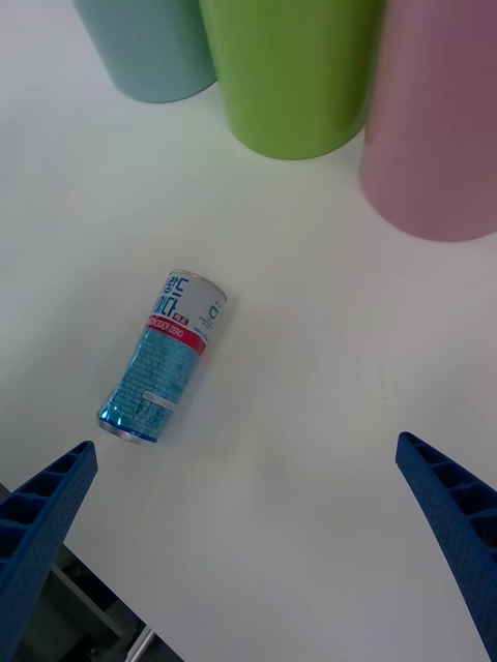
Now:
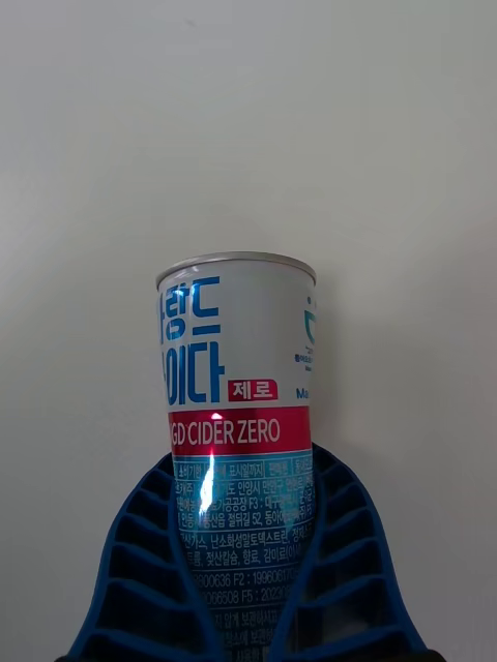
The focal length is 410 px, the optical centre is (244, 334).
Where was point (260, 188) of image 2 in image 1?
[167, 247]
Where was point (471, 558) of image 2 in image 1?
[259, 374]
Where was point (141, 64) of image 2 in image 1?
[110, 199]
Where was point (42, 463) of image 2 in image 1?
[78, 374]
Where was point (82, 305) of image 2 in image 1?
[91, 305]
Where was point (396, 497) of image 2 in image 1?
[229, 358]
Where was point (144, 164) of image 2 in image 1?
[115, 242]
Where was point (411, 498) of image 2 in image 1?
[235, 357]
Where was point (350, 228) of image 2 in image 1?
[205, 258]
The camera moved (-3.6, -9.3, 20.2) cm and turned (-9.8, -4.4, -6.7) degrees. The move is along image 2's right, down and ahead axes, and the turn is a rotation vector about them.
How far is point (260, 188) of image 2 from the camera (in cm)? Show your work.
In image 1: (167, 247)
Lens distortion: small
Corrected for the turn = (167, 247) rotated by (9.8, 4.4, 6.7) degrees = (211, 165)
Disparity in x = 211 - 260 = -49 px
Pixels from centre = 211 - 244 = -33 px
Depth = (focal length · move right - pixels from centre · move ahead) / disparity = (410 · (-3.6) - (-33) · 20.2) / (-49) = (-1476 - (-666.6)) / (-49) = -809.4 / (-49) = 16.5 cm
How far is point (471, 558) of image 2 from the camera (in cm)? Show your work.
In image 1: (259, 374)
Lens distortion: small
Corrected for the turn = (259, 374) rotated by (9.8, 4.4, 6.7) degrees = (290, 307)
Disparity in y = 307 - 558 = -251 px
Pixels from centre = 307 - 334 = -27 px
Depth = (focal length · move down - pixels from centre · move ahead) / disparity = (410 · (-9.3) - (-27) · 20.2) / (-251) = (-3813 - (-545.4)) / (-251) = -3267.6 / (-251) = 13.0 cm
